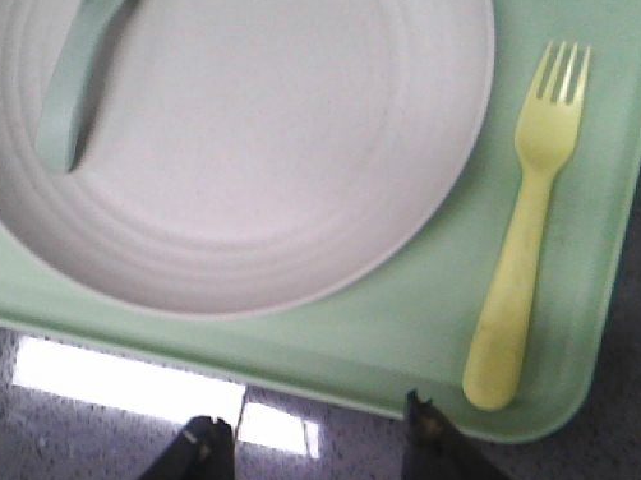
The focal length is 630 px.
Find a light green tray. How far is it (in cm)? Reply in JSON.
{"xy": [388, 336], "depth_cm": 27.6}
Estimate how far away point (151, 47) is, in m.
0.285
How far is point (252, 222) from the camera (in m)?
0.278
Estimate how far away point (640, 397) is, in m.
0.269
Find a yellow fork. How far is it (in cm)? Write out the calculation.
Location: (553, 106)
Edges: (485, 409), (566, 44)
Size in pixels = sqrt((566 - 485)^2 + (409 - 44)^2) = 374 px
Real size ≈ 16.2 cm
Distance from the camera = focal length * real size / size in pixels = 630 * 16.2 / 374 = 27.3 cm
